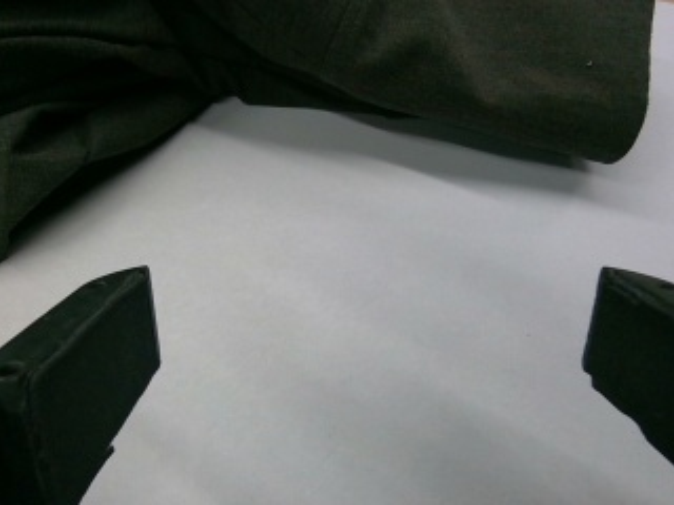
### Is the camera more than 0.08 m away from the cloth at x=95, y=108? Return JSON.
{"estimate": true}

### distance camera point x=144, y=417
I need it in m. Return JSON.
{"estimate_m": 0.127}

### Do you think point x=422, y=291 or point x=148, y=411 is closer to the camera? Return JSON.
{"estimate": "point x=148, y=411"}

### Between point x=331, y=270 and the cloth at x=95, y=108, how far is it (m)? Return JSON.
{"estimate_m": 0.118}

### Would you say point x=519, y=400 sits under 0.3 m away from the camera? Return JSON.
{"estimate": true}

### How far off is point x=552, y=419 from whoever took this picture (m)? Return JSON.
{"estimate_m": 0.127}

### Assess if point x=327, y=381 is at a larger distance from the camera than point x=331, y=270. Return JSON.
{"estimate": false}

